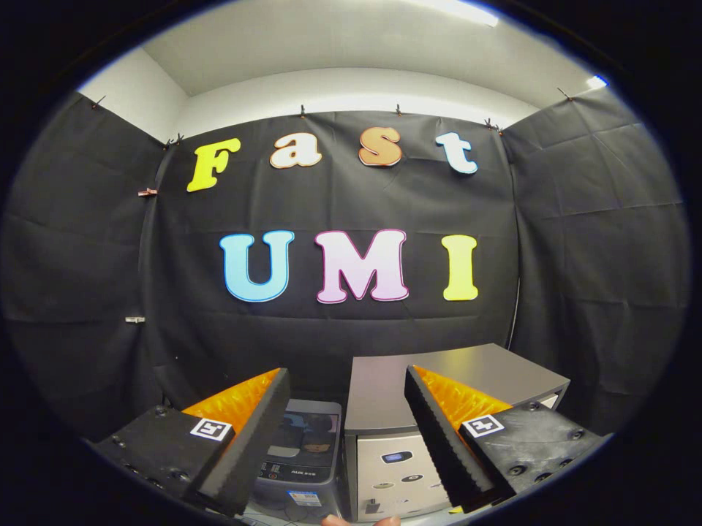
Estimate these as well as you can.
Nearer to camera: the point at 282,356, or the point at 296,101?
the point at 282,356
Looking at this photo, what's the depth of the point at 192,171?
96.4cm
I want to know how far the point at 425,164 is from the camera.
97.3cm
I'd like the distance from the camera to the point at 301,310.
89.0cm
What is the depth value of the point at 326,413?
52.2cm
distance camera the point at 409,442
23.3cm
